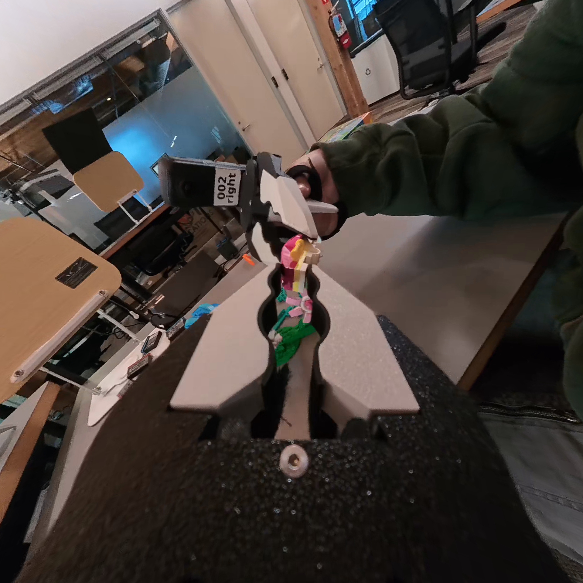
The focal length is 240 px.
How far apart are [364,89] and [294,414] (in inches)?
207.86

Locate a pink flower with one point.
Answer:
(301,307)

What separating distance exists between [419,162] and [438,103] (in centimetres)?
8.5

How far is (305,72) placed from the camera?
422.1cm

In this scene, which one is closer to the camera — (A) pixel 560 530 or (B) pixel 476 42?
(A) pixel 560 530

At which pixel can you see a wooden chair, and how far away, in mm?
(47, 284), 503 mm

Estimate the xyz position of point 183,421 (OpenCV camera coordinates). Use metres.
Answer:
(-0.027, 0.032, 0.060)

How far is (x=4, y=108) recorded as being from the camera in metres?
2.537

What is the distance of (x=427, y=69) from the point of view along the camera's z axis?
5.779ft

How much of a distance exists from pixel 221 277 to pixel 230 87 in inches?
169.01

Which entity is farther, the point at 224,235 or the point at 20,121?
the point at 20,121

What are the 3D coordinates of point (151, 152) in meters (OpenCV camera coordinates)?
(-1.948, -1.931, 3.400)

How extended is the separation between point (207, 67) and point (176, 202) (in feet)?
15.024

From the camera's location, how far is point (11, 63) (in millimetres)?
2497

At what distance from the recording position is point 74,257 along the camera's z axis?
54.6cm

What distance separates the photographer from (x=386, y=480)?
4.7cm

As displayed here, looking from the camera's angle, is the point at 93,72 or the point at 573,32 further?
the point at 93,72

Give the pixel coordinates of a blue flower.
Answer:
(202, 310)

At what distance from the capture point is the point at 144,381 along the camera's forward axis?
6.9 centimetres

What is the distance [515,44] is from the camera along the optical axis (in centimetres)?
22.0

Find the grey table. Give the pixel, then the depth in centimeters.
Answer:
(426, 284), 29.2 centimeters
